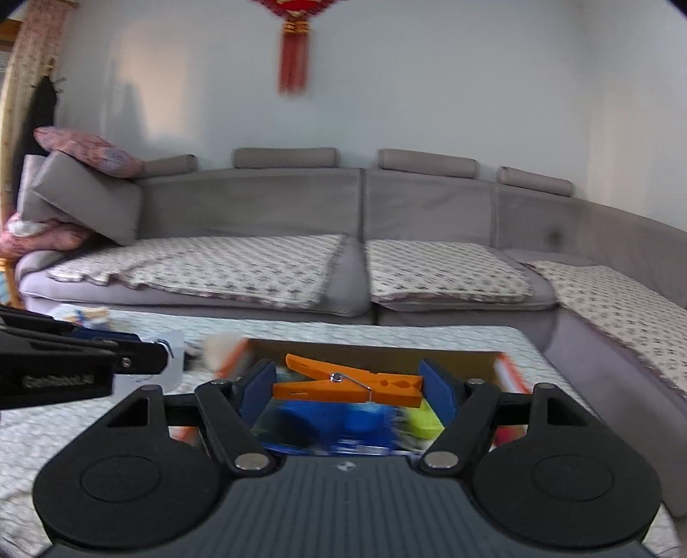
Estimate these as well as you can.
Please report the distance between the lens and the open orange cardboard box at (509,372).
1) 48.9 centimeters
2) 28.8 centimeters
2
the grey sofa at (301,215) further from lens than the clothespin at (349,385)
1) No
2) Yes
2
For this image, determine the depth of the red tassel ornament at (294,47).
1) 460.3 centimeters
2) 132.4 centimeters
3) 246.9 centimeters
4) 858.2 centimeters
2
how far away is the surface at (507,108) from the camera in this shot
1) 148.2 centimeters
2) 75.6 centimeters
1
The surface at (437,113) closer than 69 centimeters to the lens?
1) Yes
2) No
2
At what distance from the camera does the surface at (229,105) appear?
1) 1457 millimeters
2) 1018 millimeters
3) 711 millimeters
1
